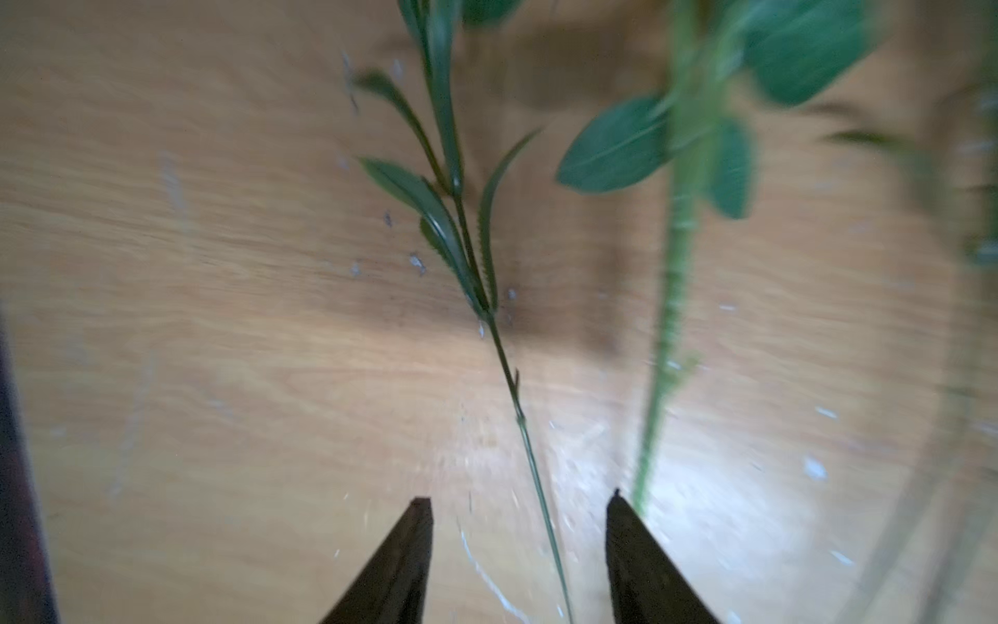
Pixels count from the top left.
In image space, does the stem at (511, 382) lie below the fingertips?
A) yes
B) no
B) no

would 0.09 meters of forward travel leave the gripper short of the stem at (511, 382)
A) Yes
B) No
B) No

